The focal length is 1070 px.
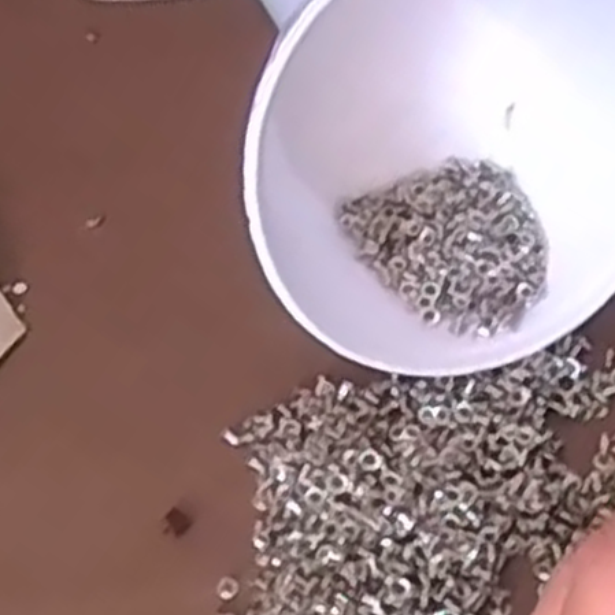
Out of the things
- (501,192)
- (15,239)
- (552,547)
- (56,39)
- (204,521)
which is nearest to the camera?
(552,547)

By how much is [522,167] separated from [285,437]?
0.408 ft

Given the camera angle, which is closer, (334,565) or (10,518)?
(334,565)

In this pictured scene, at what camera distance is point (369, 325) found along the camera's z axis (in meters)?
0.324

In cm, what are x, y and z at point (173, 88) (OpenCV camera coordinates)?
(-5.4, -9.0, 45.8)

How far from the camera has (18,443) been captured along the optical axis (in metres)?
0.352

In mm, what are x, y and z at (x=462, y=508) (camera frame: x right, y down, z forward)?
(44, 57, 298)

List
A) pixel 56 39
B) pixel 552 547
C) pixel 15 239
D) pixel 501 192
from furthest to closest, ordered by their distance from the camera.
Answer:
pixel 56 39, pixel 15 239, pixel 501 192, pixel 552 547

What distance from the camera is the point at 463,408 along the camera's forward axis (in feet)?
1.045

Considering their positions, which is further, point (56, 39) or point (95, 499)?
point (56, 39)

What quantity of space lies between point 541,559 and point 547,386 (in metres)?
0.057

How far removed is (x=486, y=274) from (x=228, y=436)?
0.316 feet

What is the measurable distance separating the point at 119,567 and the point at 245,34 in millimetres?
243

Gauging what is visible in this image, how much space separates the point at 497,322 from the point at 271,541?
3.81 inches

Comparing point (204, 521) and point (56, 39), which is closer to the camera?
point (204, 521)

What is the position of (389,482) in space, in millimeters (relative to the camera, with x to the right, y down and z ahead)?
(24, 50, 306)

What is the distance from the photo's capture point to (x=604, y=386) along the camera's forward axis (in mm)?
320

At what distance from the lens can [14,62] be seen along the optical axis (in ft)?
1.619

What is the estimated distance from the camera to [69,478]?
34.0 centimetres

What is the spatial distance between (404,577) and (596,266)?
0.115m

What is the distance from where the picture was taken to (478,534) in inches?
11.53

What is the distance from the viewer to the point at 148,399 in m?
0.354

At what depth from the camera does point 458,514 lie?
29.7 centimetres
